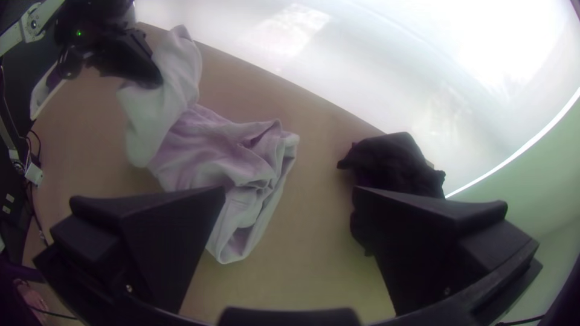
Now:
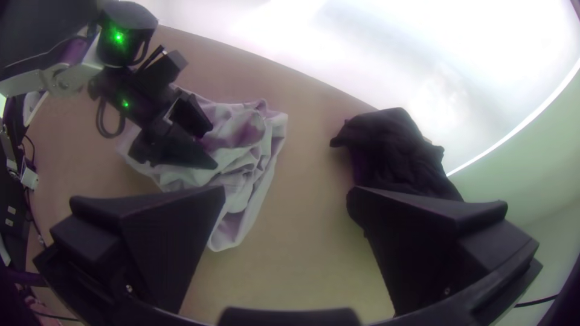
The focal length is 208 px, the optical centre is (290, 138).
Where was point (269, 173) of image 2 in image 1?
[278, 192]
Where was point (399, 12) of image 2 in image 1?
[410, 38]
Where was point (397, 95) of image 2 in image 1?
[402, 117]
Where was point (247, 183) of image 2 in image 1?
[257, 201]
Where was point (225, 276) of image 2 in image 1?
[230, 287]
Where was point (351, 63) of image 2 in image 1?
[360, 85]
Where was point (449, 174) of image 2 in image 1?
[448, 196]
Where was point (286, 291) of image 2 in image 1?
[288, 304]
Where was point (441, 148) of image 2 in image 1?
[443, 173]
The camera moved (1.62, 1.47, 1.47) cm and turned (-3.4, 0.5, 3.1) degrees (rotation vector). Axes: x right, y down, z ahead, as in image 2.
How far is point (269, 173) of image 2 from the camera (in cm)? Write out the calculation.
Same point in image 1: (278, 192)
Lens distortion: small
Without the rotation = (278, 192) rotated by (3.4, -0.5, -3.1) degrees = (279, 180)
Parallax in x = 279 - 269 = 10 px
Pixels from centre = 279 - 290 = -11 px
Depth = (focal length * move right - pixels from centre * move ahead) / parallax = (208 * 1.62 - (-11) * 1.47) / 10 = (336.96 - (-16.17)) / 10 = 353.13 / 10 = 35.3 cm
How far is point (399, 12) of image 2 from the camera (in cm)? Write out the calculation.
Same point in image 1: (410, 38)
Lens distortion: too large to triangulate
Depth by eye: about 35.9 cm
